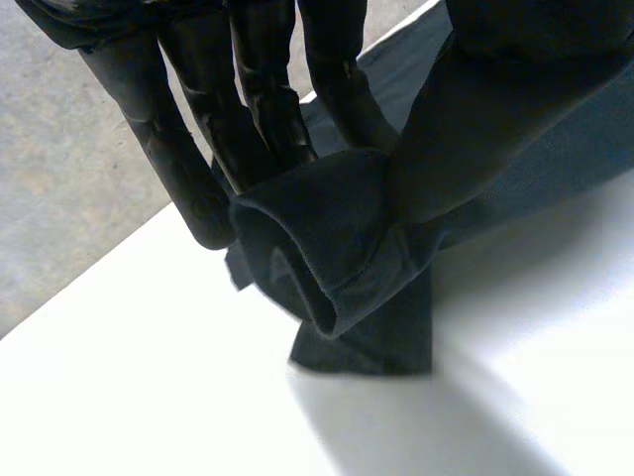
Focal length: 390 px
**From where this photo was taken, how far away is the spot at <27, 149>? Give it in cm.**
About 55.9 centimetres from the camera.

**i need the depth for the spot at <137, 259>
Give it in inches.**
Depth: 22.4 inches.

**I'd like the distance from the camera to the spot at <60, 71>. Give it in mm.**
The spot at <60, 71> sits about 547 millimetres away.

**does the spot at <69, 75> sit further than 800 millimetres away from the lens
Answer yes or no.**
no

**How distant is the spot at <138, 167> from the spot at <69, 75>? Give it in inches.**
Around 6.1 inches.

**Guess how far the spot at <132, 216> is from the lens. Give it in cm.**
Around 65.6 centimetres.

